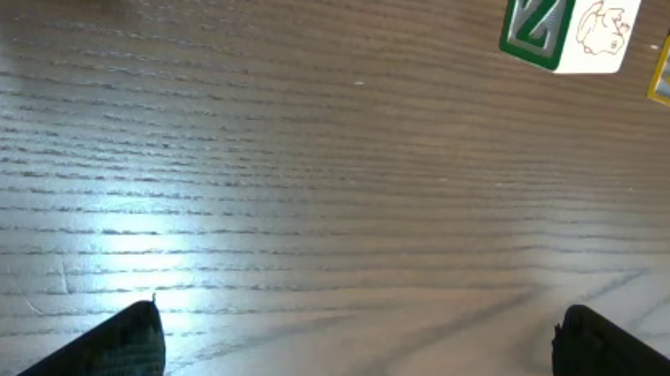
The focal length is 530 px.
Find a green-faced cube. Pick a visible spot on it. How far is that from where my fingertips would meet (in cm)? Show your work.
Where the fingertips would meet: at (355, 331), depth ≈ 9.5 cm
Green-faced cube: at (571, 15), depth ≈ 16.4 cm
Ahead = object depth − fingertip depth = 16.4 − 9.5 = 6.9 cm
Right of the fingertips ≈ 6.7 cm
Down from the fingertips ≈ -7.4 cm
Distance = √(ahead² + right² + down²) = √(6.9² + 6.7² + (-7.4)²) = 12.1 cm
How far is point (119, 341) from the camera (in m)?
0.079
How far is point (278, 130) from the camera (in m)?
0.169
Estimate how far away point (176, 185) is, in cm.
16.1
